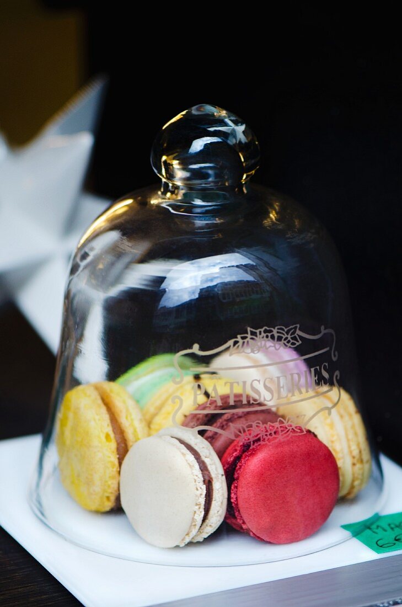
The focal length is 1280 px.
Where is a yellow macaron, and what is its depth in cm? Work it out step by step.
Location: (96, 441)
Opposite edges: (87, 509), (104, 382)
Apparent size = √((104 - 87)² + (509 - 382)²) = 128 px
Physical size ≈ 5.2 cm
Distance from the camera = focal length · physical size / apparent size = 1280 · 5.2 / 128 = 52.0 cm
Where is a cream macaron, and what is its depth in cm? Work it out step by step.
Location: (173, 489)
Opposite edges: (167, 428), (181, 546)
Apparent size = √((181 - 167)² + (546 - 428)²) = 119 px
Physical size ≈ 4.5 cm
Distance from the camera = focal length · physical size / apparent size = 1280 · 4.5 / 119 = 48.4 cm
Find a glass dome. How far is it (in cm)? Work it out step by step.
Location: (204, 371)
Opposite edges: (204, 564), (208, 105)
Apparent size = √((208 - 204)² + (564 - 105)²) = 459 px
Physical size ≈ 18.1 cm
Distance from the camera = focal length · physical size / apparent size = 1280 · 18.1 / 459 = 50.5 cm
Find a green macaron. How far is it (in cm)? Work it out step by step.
Location: (153, 376)
Opposite edges: (126, 388), (193, 358)
Apparent size = √((193 - 126)² + (388 - 358)²) = 73 px
Physical size ≈ 2.9 cm
Distance from the camera = focal length · physical size / apparent size = 1280 · 2.9 / 73 = 50.8 cm
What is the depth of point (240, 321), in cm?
50.6
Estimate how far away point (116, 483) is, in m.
0.51
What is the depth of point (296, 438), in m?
0.50
